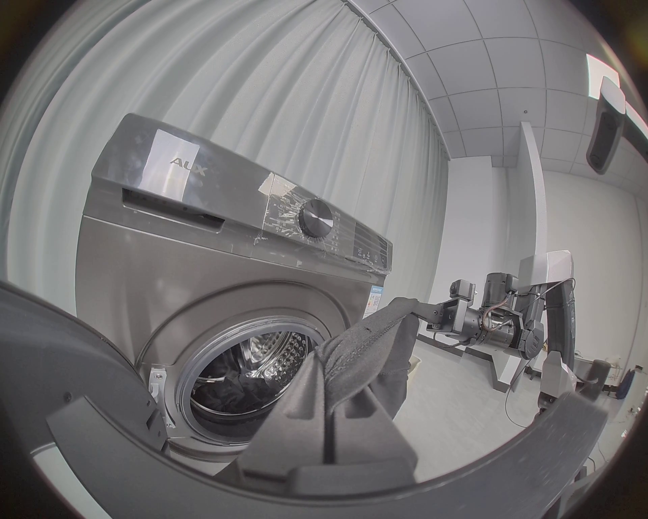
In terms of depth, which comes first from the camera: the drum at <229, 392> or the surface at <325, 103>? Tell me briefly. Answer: The drum at <229, 392>, by the look of it.
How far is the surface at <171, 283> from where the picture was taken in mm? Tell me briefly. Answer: It's about 159 millimeters away.
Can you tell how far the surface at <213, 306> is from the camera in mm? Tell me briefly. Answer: 201 millimeters.
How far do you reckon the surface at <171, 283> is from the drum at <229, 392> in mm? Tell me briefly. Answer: They're about 443 millimeters apart.
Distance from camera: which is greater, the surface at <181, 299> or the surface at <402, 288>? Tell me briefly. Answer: The surface at <402, 288> is deeper.
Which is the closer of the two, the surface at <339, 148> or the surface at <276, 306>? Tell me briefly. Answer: The surface at <276, 306> is nearer the lens.
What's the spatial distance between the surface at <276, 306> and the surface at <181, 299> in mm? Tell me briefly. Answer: roughly 141 millimeters
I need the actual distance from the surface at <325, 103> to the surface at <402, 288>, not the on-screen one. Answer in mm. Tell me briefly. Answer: Close to 1521 millimeters.
